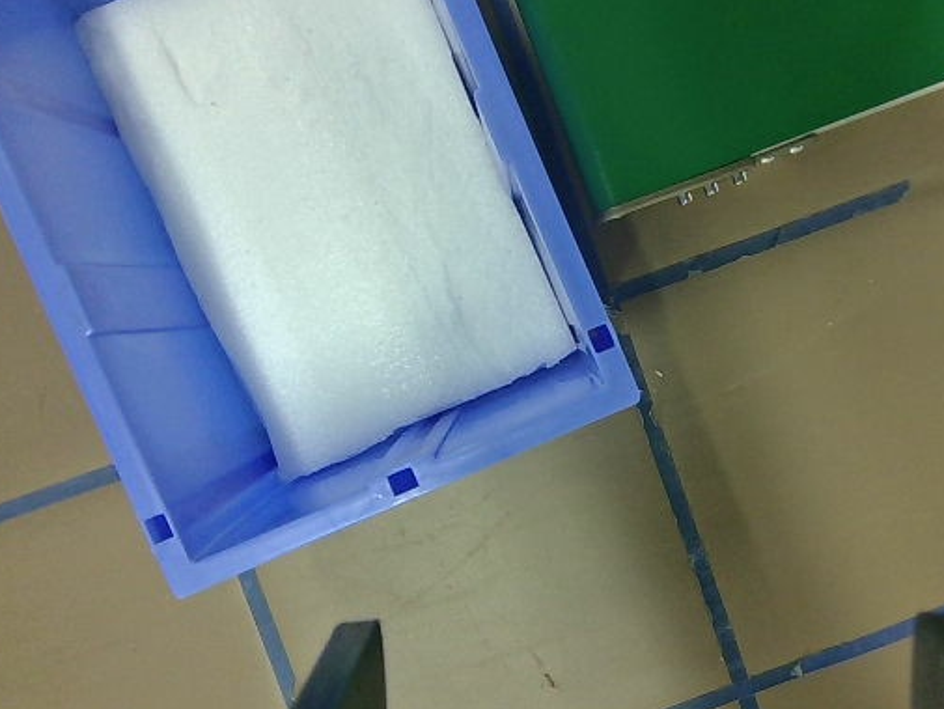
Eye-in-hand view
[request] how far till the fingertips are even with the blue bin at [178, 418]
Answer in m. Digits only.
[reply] 0.215
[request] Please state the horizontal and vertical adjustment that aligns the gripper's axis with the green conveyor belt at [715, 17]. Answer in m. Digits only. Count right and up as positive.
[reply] [0.054, 0.177]
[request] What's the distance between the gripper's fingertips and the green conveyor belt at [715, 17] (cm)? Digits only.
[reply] 32.3
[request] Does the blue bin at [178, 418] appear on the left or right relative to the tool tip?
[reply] left
